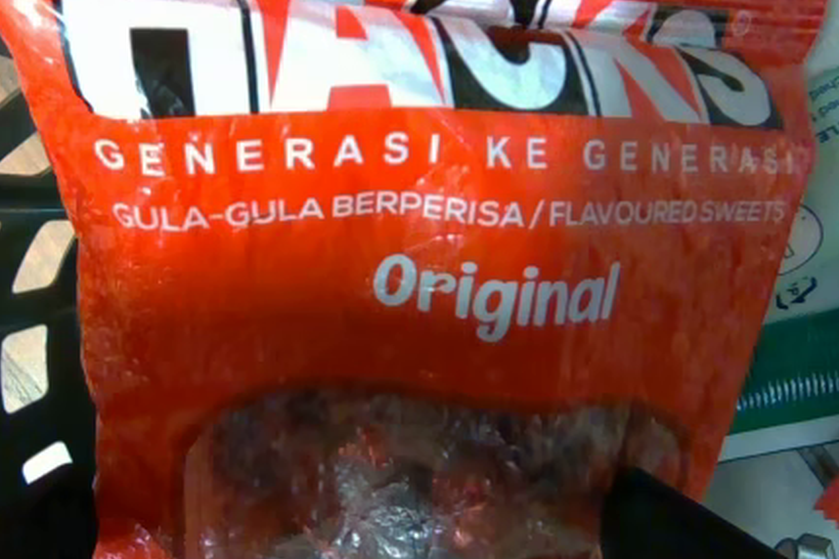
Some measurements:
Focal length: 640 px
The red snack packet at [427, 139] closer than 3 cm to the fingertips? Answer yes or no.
no
